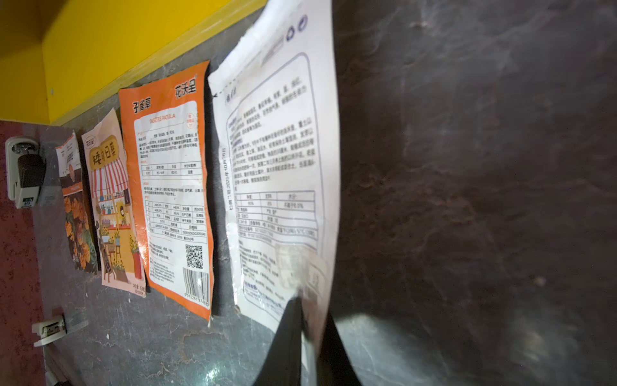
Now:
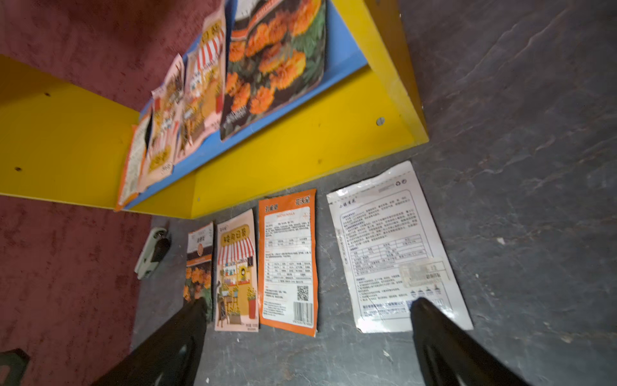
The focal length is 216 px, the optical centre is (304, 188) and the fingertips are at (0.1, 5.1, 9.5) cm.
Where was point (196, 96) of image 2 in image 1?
out of view
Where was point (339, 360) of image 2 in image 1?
[245, 360]
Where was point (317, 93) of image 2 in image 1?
out of view
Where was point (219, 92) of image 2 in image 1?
out of view
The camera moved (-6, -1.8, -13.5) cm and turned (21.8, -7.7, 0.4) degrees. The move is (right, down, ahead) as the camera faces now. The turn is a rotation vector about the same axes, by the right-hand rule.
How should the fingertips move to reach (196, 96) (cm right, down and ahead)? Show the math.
In image 1: out of view, so can't triangulate
Depth by eye ≈ 26.3 cm
Right of the camera ≈ -13.2 cm
Down from the camera ≈ -10.5 cm
Offset = (right, down, depth) - fingertips = (-13.2, -10.5, 26.3) - (0.1, 5.1, 9.5) = (-13.3, -15.6, 16.8) cm
If I closed now, would that point be between the fingertips? no
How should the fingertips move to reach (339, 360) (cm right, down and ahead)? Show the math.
In image 1: (245, 360)
Lens distortion: small
Corrected for the turn = (245, 360) rotated by (-21.8, 7.7, -0.4) degrees = (254, 554)
Shift in y = 554 - 360 = 194 px
Pixels from centre = 554 - 188 = 366 px
Depth = (focal length × move down - pixels from centre × move ahead) / shift = (216 × (-1.8) - 366 × (-13.5)) / 194 = (-388.8 - (-4941)) / 194 = 4552.2 / 194 = 23.5 cm
Right of the camera ≈ 3.8 cm
Down from the camera ≈ 17.4 cm
Offset = (right, down, depth) - fingertips = (3.8, 17.4, 23.5) - (0.1, 5.1, 9.5) = (3.7, 12.3, 14.0) cm
If I closed now, would that point be between the fingertips? no
